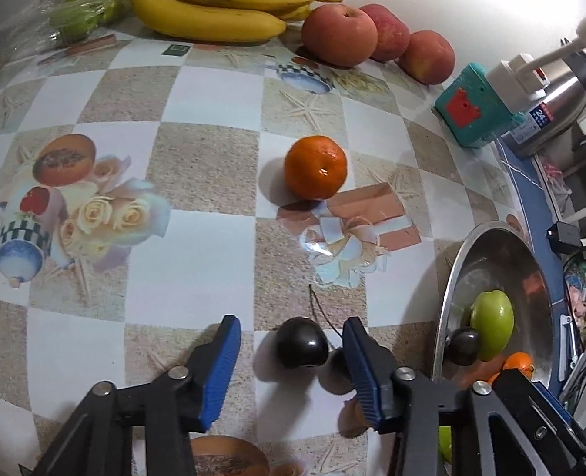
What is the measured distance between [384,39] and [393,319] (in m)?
0.289

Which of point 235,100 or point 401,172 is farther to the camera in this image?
point 401,172

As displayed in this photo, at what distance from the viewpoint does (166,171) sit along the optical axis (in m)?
0.140

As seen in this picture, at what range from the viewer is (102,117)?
0.135 m

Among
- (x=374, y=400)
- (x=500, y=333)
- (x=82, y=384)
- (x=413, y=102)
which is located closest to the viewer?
(x=374, y=400)

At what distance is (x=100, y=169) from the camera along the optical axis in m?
0.126

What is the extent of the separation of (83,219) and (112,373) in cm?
8.4

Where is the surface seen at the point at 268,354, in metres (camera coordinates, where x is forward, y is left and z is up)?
(0.126, 0.012, -0.059)

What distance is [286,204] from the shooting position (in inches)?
6.15

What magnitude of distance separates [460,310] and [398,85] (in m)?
0.247

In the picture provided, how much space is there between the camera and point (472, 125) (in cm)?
23.0

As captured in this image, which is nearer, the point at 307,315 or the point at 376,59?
the point at 307,315

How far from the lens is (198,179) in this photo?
145mm

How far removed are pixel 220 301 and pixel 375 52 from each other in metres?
0.308

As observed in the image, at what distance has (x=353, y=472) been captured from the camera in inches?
4.43

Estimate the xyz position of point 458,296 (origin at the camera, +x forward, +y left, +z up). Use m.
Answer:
(0.178, -0.131, -0.044)

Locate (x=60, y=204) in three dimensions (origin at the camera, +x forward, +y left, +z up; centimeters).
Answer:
(11.2, 13.6, 2.2)

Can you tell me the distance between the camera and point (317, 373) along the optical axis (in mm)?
130

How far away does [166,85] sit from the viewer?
0.157 m

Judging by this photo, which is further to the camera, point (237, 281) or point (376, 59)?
point (376, 59)

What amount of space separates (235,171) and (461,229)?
0.192 metres

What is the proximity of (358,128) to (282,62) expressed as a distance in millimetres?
93

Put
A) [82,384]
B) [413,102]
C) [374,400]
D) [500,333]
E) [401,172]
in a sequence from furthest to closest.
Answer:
[413,102] > [401,172] > [500,333] > [82,384] > [374,400]
